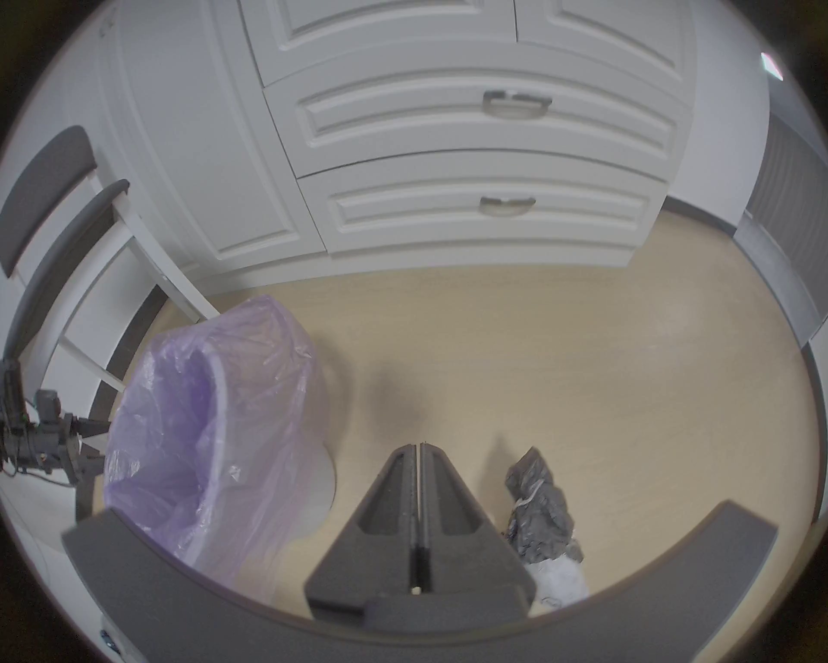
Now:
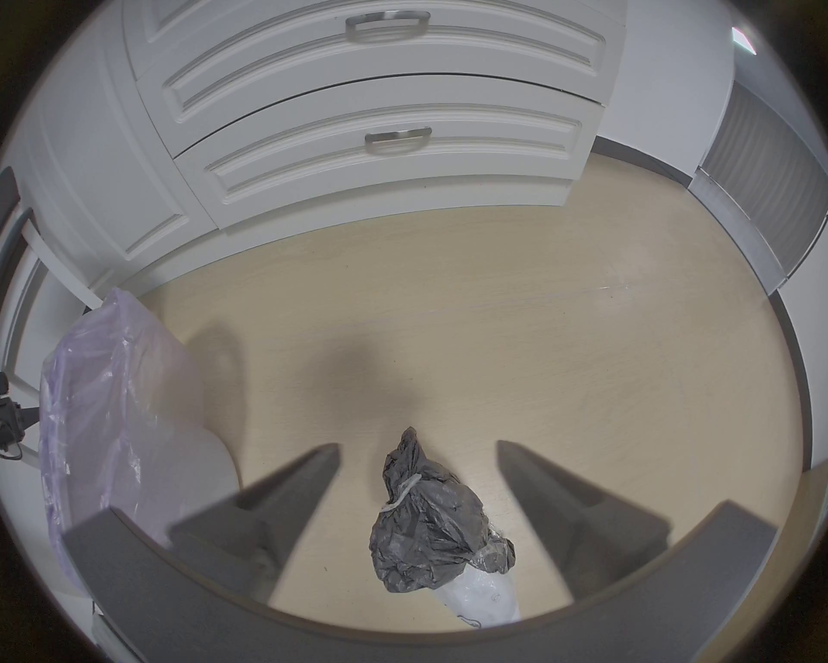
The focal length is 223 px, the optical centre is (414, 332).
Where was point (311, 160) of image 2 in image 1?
[430, 210]
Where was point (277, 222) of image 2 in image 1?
[383, 256]
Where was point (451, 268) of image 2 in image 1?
[539, 320]
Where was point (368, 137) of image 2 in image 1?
[483, 200]
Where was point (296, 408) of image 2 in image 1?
[409, 426]
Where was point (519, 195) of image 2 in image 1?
[591, 257]
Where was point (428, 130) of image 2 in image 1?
[533, 200]
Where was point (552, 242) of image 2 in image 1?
[617, 303]
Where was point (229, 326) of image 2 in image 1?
[334, 343]
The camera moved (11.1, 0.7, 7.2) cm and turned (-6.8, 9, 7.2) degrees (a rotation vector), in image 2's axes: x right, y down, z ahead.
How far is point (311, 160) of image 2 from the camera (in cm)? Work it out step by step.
Same point in image 1: (430, 210)
Lens distortion: too large to triangulate
Estimated depth ~ 30.0 cm
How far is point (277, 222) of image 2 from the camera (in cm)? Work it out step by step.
Same point in image 1: (383, 256)
Lens distortion: too large to triangulate
Estimated depth ~ 39.4 cm
